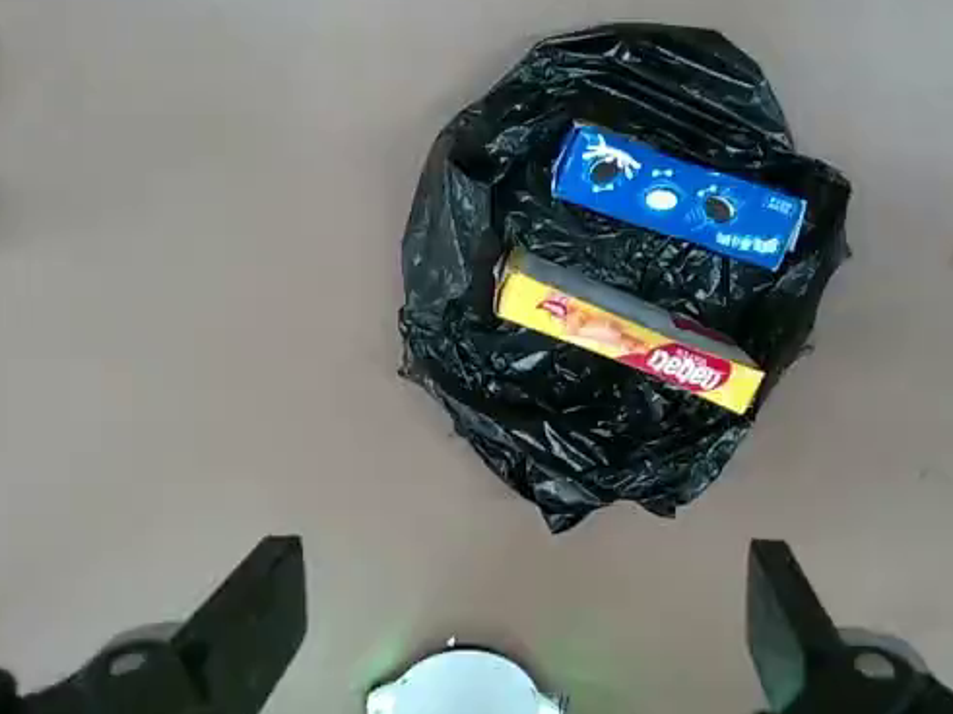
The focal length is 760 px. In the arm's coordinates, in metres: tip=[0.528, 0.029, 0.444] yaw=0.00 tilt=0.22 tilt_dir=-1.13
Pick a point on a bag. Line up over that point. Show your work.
Bag: pixel (526, 416)
Spot straight below the gripper: (513, 192)
Error right in the picture ≈ 0.004 m
Error up in the picture ≈ -0.174 m
Picture right, in the arm's axes = (cos(yaw), sin(yaw)) = (cos(0.00), sin(0.00)) = (1.000, 0.000)
Picture up, in the arm's axes = (-sin(yaw), cos(yaw)) = (0.000, 1.000)
Move = error right × picture right + error up × picture up = 0.004 × (1.000, 0.000) + (-0.174) × (0.000, 1.000) = (0.004, -0.174) m
Goal = tip + move = (0.528, 0.029) + (0.004, -0.174) = (0.532, -0.145) m
Length of the move = √(0.004² + (-0.174)²) = 0.174 m
Lined up already (within 0.02 m)? 0.174 ≥ 0.02, so no
